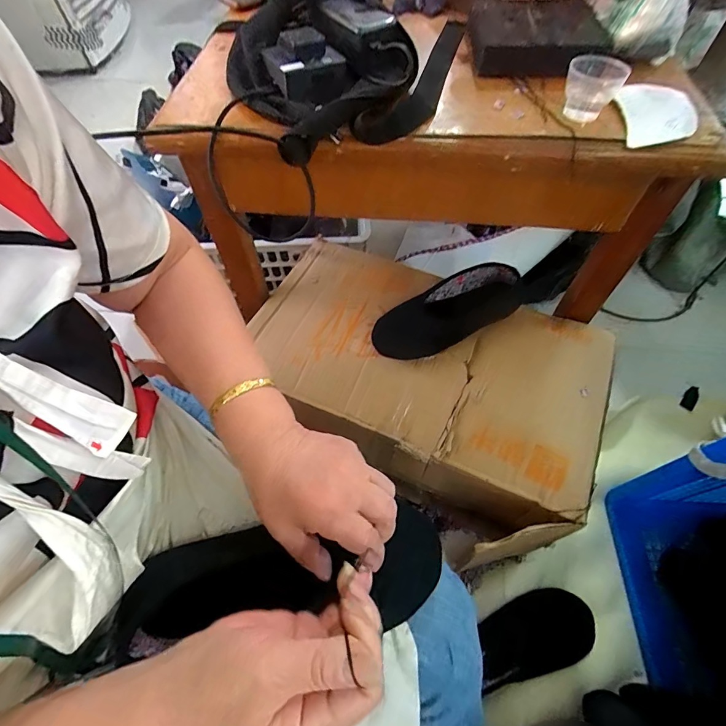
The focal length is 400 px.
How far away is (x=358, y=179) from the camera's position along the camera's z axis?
0.45 meters

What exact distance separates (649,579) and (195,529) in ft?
2.60

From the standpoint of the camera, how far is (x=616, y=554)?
0.75 metres

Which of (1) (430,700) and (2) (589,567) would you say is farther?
(2) (589,567)

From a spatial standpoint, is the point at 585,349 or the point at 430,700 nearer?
the point at 430,700

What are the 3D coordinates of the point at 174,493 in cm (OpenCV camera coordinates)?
(-17.2, 11.9, 36.2)

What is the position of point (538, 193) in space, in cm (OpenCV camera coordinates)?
(20.1, -19.4, 45.4)

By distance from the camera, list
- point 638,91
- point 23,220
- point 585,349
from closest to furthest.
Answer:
point 23,220, point 638,91, point 585,349

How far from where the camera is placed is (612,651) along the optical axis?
654mm

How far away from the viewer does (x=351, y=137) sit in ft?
1.37

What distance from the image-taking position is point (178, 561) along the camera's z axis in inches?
13.08

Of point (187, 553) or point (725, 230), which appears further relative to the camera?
point (725, 230)

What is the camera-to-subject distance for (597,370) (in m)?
0.58

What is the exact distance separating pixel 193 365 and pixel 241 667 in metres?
0.21

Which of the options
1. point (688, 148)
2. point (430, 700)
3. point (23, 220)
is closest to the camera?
point (23, 220)

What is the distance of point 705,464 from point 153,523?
0.69 meters

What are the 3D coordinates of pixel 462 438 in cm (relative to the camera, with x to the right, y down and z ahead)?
(13.8, 10.5, 54.9)

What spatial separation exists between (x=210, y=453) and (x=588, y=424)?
0.48 meters

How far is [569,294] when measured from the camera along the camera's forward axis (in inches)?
24.40

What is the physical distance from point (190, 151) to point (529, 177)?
37.8 centimetres

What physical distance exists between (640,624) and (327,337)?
0.74 metres

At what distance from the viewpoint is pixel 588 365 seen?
583 mm

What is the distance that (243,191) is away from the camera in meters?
0.53
